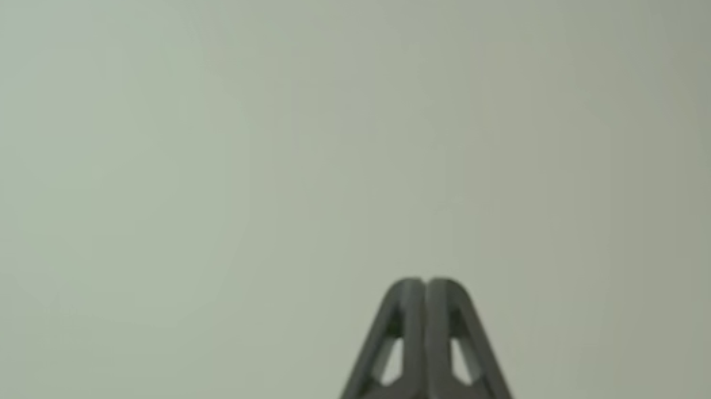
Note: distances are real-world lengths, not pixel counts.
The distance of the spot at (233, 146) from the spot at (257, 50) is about 4.3 inches.
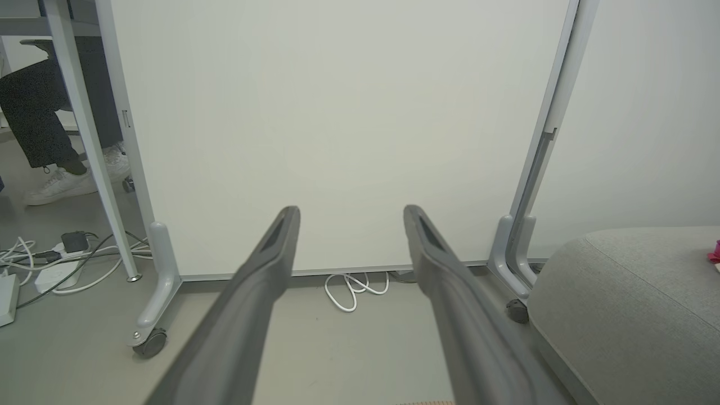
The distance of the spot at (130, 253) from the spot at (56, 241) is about 17.6 inches.
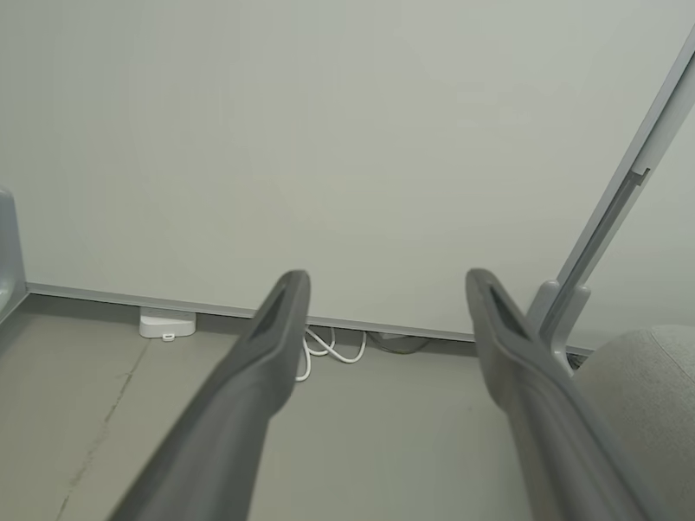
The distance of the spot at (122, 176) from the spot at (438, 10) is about 20.3 inches.
